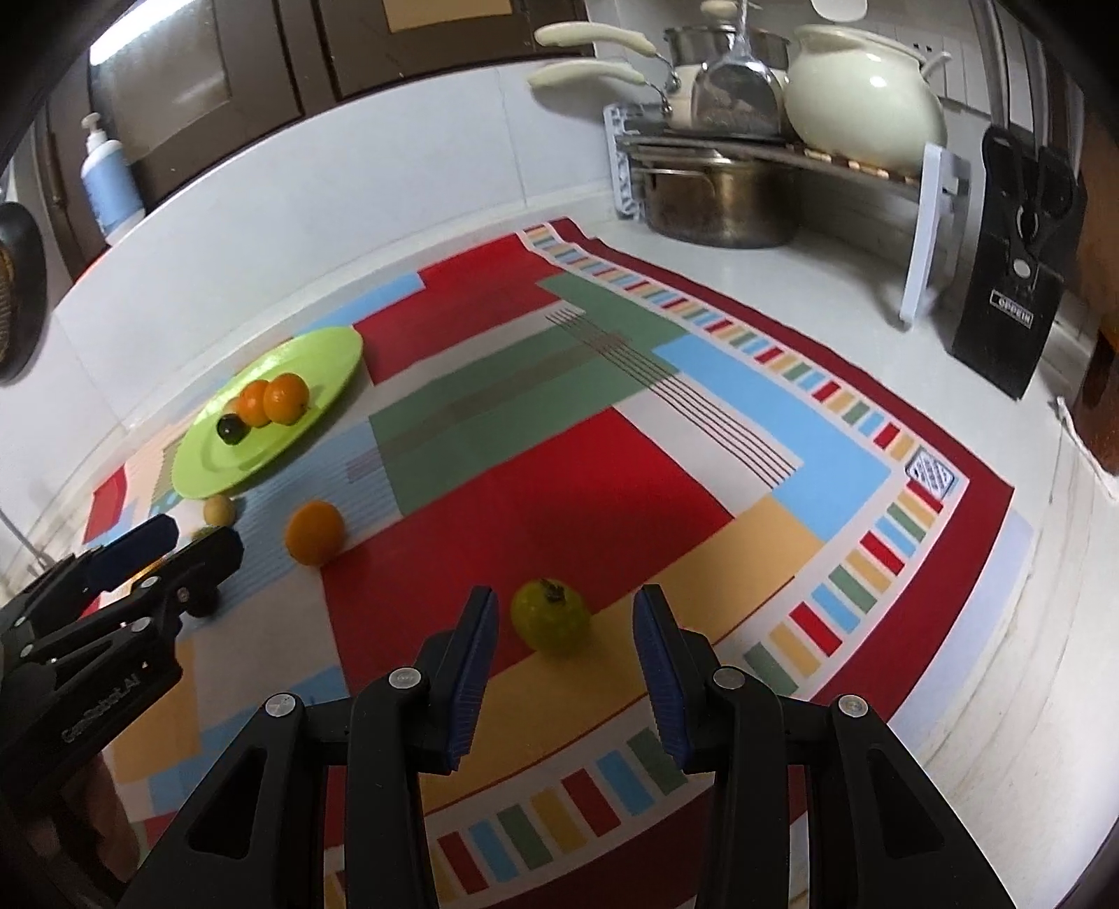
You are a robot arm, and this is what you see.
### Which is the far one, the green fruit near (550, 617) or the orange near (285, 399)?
orange

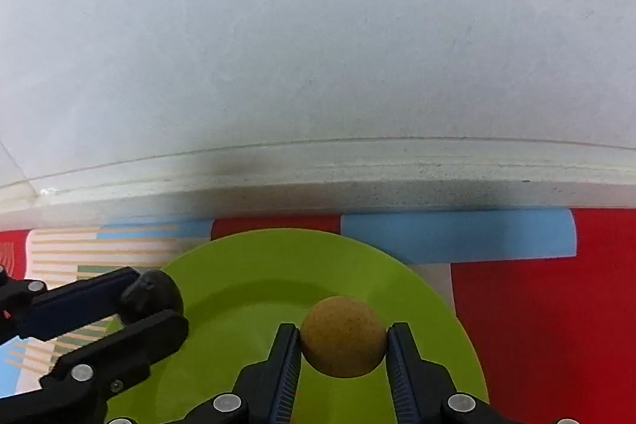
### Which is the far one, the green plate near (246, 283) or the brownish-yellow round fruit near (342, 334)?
green plate

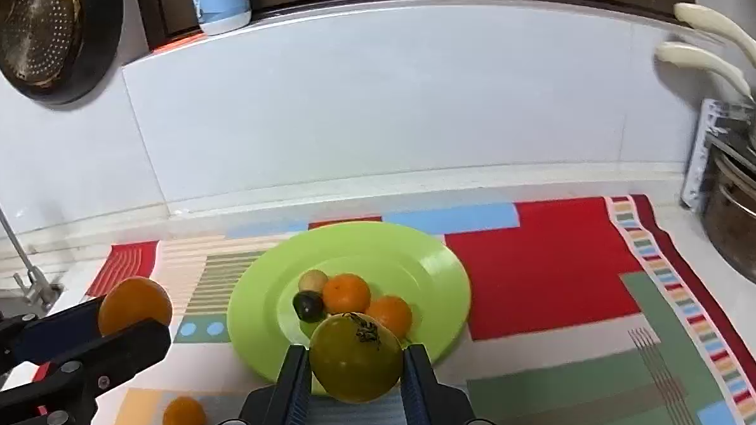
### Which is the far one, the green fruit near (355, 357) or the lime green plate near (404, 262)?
lime green plate

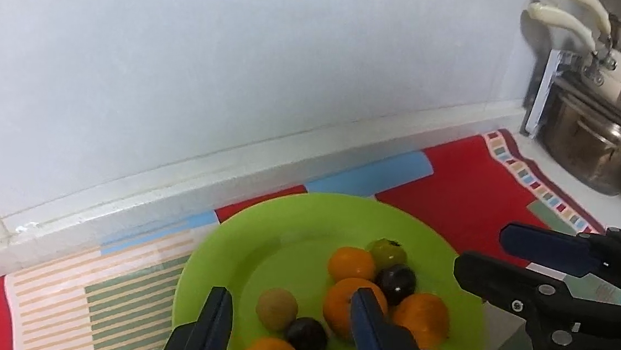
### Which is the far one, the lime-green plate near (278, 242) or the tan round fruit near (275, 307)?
lime-green plate

